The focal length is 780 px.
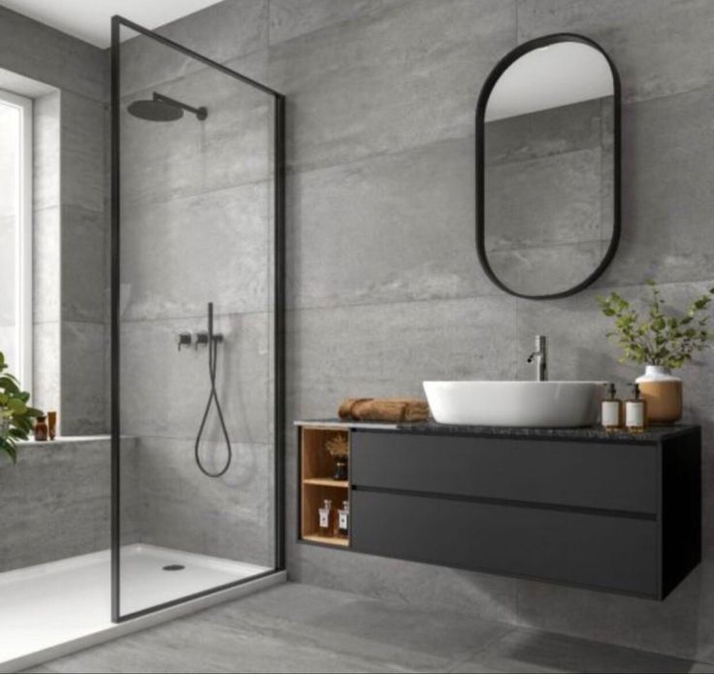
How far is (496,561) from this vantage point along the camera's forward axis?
238 cm

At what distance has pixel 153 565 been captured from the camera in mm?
2910

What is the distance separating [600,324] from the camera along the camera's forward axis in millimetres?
2695

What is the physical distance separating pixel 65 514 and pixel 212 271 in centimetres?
142

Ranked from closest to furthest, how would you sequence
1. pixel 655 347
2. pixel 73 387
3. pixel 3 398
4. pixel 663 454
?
pixel 663 454
pixel 655 347
pixel 3 398
pixel 73 387

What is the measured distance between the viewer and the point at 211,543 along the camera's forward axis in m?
3.16

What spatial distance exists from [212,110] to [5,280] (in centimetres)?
154

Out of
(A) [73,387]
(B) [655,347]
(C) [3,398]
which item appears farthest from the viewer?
(A) [73,387]

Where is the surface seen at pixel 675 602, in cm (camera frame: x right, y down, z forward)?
(105, 87, 255)

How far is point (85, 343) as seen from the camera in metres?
4.02

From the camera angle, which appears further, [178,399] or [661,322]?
[178,399]

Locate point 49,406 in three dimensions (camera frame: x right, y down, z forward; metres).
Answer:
(-1.55, 0.35, 3.92)

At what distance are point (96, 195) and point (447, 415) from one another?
2.51m

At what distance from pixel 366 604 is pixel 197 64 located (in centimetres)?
226

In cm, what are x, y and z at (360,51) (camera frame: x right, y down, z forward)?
(1, -120, 328)

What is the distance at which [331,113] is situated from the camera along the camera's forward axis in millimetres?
3357

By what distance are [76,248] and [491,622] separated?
2702mm

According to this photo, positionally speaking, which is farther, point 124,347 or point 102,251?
point 102,251

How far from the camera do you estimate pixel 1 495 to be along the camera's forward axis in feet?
11.1

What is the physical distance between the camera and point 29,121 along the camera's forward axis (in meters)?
4.02

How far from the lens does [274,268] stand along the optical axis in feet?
11.3

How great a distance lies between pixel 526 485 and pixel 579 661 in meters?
0.67

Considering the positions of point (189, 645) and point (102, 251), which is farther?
point (102, 251)
